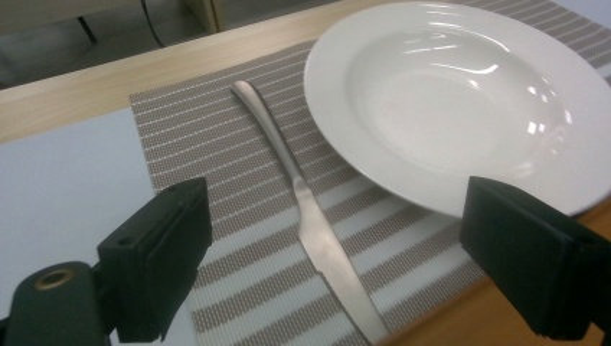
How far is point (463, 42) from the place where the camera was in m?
0.26

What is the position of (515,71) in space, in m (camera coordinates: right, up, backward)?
(0.164, 0.080, -0.244)

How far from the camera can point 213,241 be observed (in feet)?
0.60

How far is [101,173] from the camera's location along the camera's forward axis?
20.9 cm

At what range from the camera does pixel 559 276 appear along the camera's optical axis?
0.06 metres

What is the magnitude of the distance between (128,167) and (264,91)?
4.56 inches

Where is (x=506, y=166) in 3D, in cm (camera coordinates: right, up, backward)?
(13.2, 0.4, -20.5)

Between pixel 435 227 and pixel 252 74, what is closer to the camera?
pixel 435 227

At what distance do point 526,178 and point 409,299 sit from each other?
10.2 cm

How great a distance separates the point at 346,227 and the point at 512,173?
0.11 m

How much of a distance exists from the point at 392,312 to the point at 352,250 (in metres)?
0.04

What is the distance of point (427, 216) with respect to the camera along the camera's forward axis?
195mm

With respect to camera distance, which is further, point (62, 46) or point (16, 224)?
point (62, 46)

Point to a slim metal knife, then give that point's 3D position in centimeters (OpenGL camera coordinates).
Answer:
(303, 209), at (-0.2, -2.3, -19.6)

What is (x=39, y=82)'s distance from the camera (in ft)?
0.95

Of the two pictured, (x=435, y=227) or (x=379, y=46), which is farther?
(x=379, y=46)

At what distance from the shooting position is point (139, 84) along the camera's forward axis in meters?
0.29

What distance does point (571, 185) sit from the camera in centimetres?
17.4
